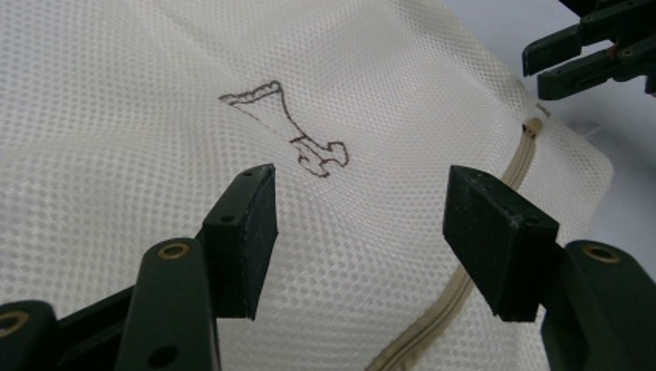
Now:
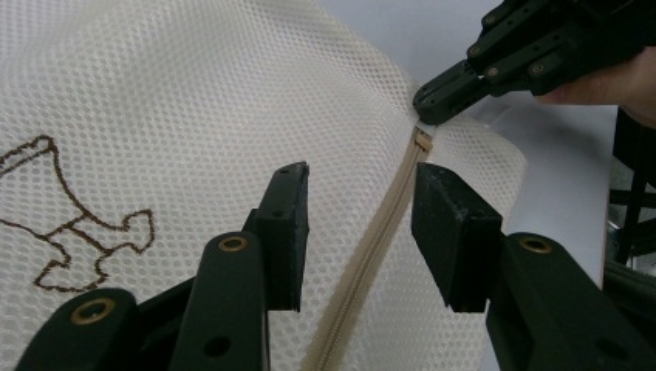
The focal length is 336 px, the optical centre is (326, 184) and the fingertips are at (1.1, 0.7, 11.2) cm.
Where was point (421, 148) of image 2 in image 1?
[532, 135]
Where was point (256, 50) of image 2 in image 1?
[405, 46]
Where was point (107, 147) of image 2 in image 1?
[312, 96]
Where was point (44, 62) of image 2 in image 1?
[270, 35]
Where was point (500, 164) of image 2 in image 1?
[590, 169]
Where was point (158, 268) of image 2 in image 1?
[356, 178]
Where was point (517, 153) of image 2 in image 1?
[606, 162]
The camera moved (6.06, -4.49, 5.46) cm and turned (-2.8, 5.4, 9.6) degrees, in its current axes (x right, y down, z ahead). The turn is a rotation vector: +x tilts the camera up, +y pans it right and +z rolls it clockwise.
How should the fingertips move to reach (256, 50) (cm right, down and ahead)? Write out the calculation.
Match in image 1: (405, 46)
Lens distortion: small
With the camera's turn undone = (405, 46) rotated by (2.8, -5.4, -9.6) degrees = (348, 20)
Disparity in x = 348 - 256 = 92 px
Pixels from centre = 348 - 326 = 22 px
Depth = (focal length × move right - pixels from centre × move ahead) / disparity = (336 × 6.06 - 22 × 5.46) / 92 = (2036.16 - 120.12) / 92 = 1916.04 / 92 = 20.8 cm
Right of the camera = (x - centre x) × depth / focal length = (256 - 326) × 20.8 / 336 = -4.3 cm
Down from the camera = (y - centre y) × depth / focal length = (50 - 184) × 20.8 / 336 = -8.3 cm
From the fingertips = (right, down, depth) - fingertips = (-4.3, -8.3, 20.8) - (1.1, 0.7, 11.2) = (-5.4, -9.0, 9.6) cm
Between the fingers? no
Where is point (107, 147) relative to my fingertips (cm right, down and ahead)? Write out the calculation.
Match in image 1: (312, 96)
Lens distortion: small
With the camera's turn undone = (312, 96) rotated by (2.8, -5.4, -9.6) degrees = (263, 84)
Disparity in x = 263 - 107 = 156 px
Pixels from centre = 263 - 326 = -63 px
Depth = (focal length × move right - pixels from centre × move ahead) / disparity = (336 × 6.06 - (-63) × 5.46) / 156 = (2036.16 - (-343.98)) / 156 = 2380.14 / 156 = 15.3 cm
Right of the camera = (x - centre x) × depth / focal length = (107 - 326) × 15.3 / 336 = -10.0 cm
Down from the camera = (y - centre y) × depth / focal length = (147 - 184) × 15.3 / 336 = -1.7 cm
From the fingertips = (right, down, depth) - fingertips = (-10.0, -1.7, 15.3) - (1.1, 0.7, 11.2) = (-11.1, -2.4, 4.1) cm
Between the fingers? no
